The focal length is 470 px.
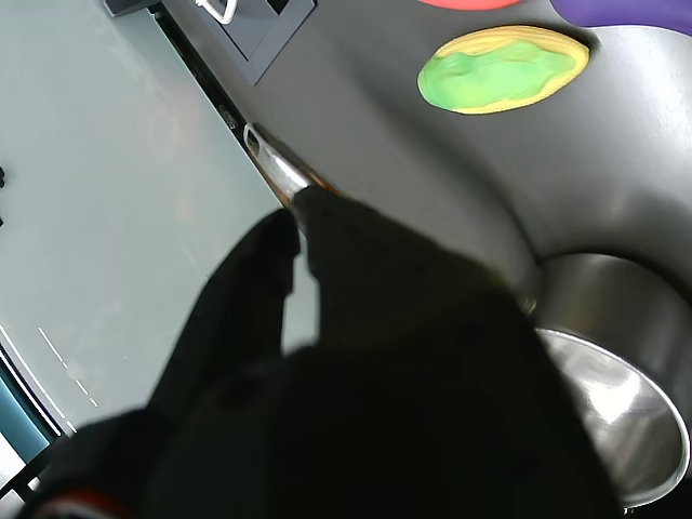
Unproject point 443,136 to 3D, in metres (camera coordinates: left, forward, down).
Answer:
(-0.083, 0.340, -0.096)

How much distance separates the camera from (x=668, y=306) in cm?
23.1

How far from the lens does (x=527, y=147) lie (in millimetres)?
290

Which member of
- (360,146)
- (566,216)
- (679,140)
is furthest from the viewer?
(360,146)

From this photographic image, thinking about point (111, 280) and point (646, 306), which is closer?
point (646, 306)

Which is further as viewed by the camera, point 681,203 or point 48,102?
point 48,102

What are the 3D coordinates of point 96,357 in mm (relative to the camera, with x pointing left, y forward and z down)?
(251, 431, 100)

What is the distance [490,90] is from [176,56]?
0.419 m

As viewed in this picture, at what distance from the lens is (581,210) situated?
0.935 feet

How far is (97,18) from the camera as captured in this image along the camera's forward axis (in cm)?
45.0

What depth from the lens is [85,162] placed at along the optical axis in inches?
17.42

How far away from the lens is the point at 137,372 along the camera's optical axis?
45.2cm

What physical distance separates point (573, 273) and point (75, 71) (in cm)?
54.2

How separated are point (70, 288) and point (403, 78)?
1.250 feet

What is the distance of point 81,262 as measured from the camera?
1.422ft

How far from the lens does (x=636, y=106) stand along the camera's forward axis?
0.688 ft

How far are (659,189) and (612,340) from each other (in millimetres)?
102

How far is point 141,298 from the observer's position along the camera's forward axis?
462 mm

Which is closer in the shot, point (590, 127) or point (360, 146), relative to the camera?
point (590, 127)

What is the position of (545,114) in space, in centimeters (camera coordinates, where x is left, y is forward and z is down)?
(-13.5, 26.3, -9.6)

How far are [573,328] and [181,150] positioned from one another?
441 mm

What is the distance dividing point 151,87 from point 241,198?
0.585ft

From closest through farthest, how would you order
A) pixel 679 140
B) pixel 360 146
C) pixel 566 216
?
pixel 679 140
pixel 566 216
pixel 360 146
